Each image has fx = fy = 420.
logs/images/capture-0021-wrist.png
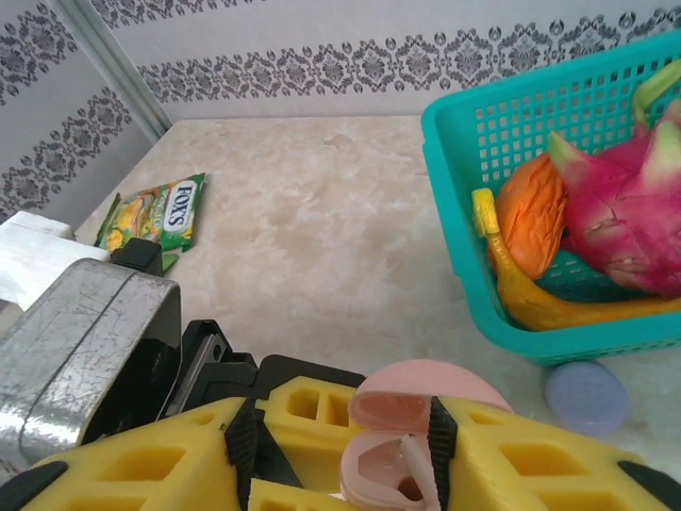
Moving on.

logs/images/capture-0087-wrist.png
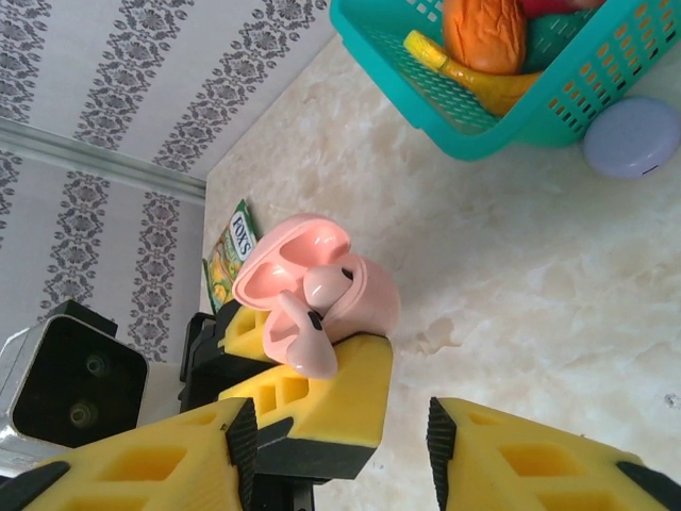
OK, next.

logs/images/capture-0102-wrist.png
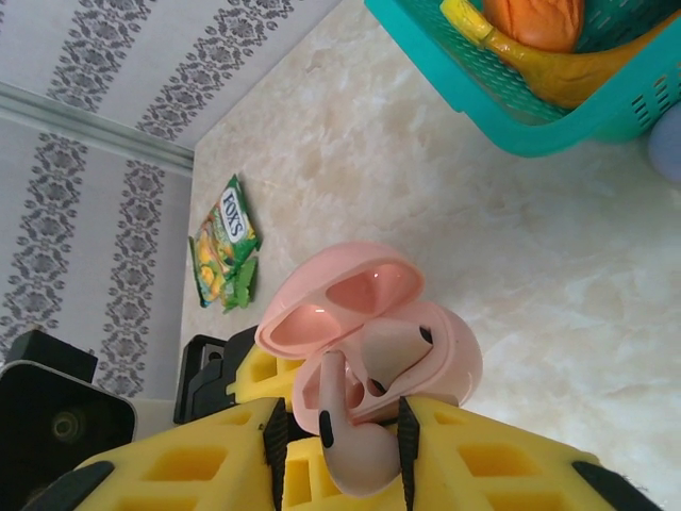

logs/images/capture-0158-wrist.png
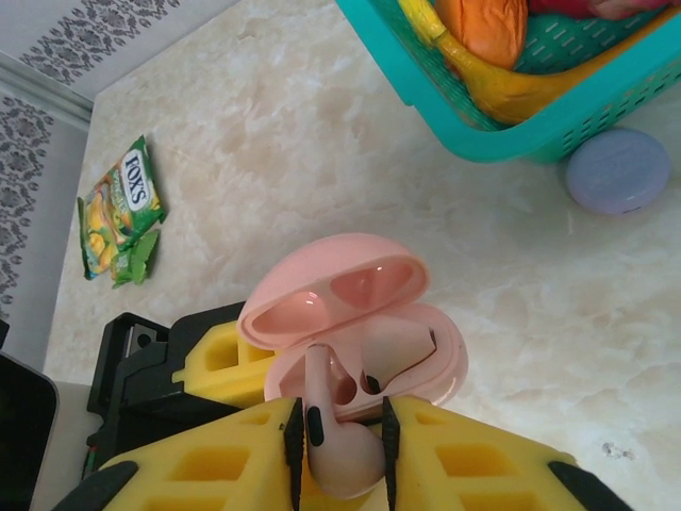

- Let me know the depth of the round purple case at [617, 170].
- approximately 0.229 meters
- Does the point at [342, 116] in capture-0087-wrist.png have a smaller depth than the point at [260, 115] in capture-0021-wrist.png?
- yes
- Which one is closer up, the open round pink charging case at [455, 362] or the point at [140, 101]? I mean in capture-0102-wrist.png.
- the open round pink charging case at [455, 362]
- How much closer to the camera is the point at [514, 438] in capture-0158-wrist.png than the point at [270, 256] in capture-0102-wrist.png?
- 0.456 meters
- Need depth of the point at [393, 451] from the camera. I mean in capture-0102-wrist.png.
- approximately 0.090 meters
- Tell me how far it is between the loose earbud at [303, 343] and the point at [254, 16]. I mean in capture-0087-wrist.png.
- approximately 0.548 meters
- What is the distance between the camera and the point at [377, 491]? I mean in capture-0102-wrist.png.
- approximately 0.088 meters
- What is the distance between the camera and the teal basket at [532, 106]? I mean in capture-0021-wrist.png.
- approximately 0.380 meters
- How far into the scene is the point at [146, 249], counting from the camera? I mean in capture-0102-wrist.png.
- approximately 0.747 meters
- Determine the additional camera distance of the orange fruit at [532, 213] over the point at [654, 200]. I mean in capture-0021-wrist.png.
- approximately 0.062 meters
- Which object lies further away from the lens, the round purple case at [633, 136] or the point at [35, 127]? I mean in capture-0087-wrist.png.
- the point at [35, 127]
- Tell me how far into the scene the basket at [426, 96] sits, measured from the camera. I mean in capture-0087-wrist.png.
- approximately 0.269 meters
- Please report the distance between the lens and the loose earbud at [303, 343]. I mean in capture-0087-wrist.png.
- approximately 0.118 meters
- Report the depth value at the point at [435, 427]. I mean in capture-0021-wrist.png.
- approximately 0.093 meters
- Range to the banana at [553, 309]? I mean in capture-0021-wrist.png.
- approximately 0.297 meters
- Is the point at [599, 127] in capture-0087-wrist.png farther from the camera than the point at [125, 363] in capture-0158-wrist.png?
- yes
